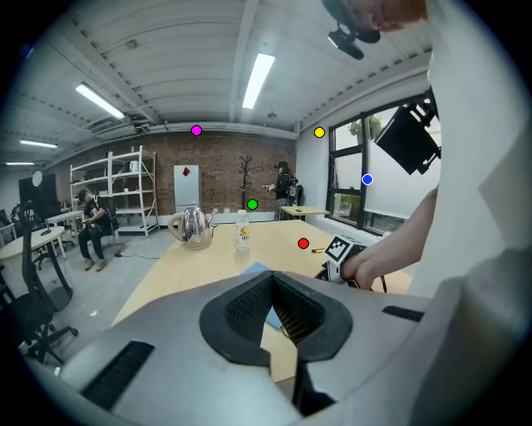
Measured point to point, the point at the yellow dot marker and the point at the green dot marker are 8.1 feet apart.
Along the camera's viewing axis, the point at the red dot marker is 2.3 feet out.
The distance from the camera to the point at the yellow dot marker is 8.1 feet.
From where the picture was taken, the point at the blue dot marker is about 6.1 feet away.
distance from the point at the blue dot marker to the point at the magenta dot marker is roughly 12.9 feet
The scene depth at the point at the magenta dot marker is 8.5 feet.
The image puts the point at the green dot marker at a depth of 11.1 feet.
